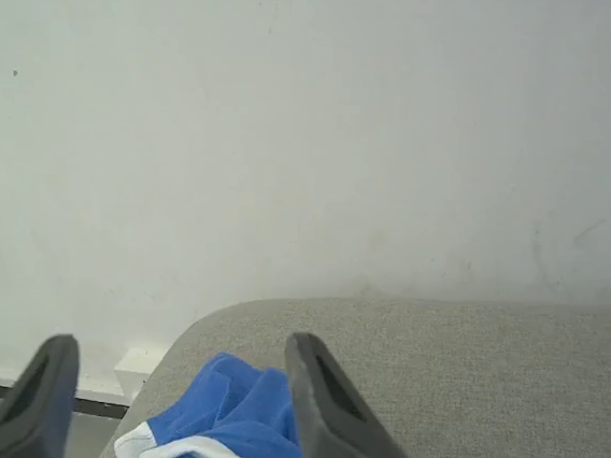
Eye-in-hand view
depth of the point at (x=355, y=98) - 50.3 cm
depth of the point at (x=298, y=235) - 58.7 cm
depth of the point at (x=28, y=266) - 70.8 cm
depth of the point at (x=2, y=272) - 72.9 cm
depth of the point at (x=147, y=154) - 57.7 cm
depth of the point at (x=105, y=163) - 59.4 cm
